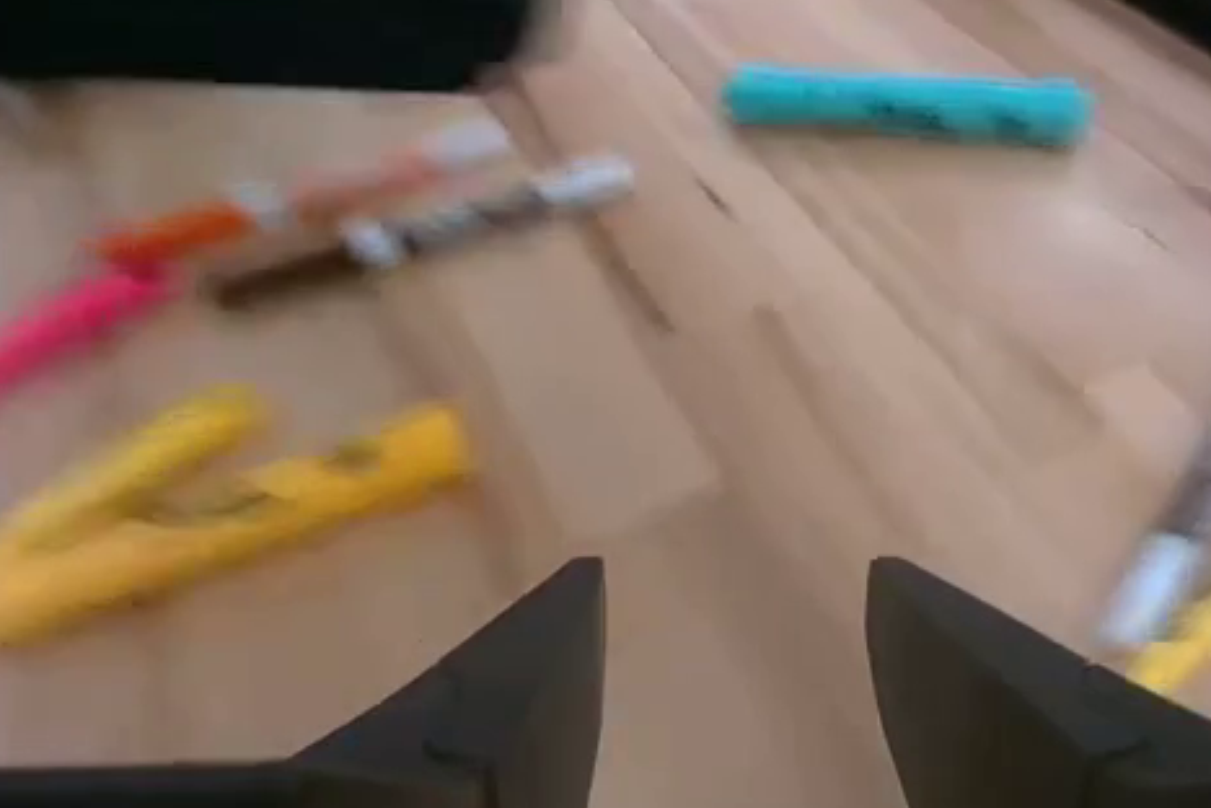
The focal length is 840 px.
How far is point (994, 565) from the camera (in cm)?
19.4
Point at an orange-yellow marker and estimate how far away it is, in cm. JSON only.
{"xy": [260, 208], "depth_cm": 27.5}
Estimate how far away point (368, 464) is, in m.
0.199
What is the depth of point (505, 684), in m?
0.069
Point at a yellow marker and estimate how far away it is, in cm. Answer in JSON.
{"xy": [97, 545], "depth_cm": 18.8}
